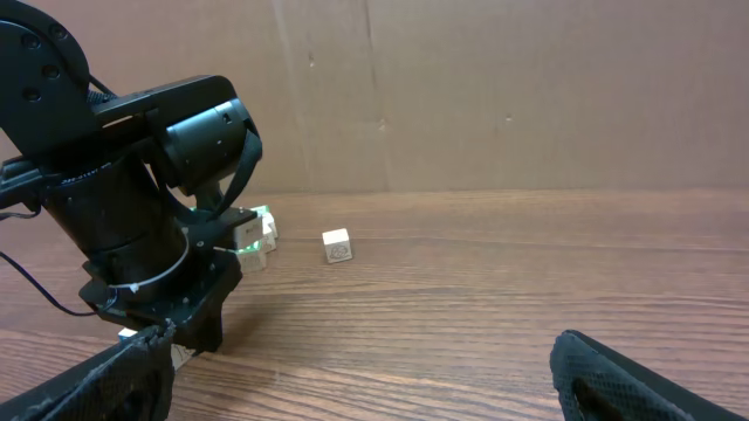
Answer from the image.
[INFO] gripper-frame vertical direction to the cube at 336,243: down
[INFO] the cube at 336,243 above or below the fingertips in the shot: above
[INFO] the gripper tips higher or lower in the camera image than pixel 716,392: higher
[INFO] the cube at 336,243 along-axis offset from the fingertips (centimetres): 32.8
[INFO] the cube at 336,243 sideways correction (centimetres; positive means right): -4.4
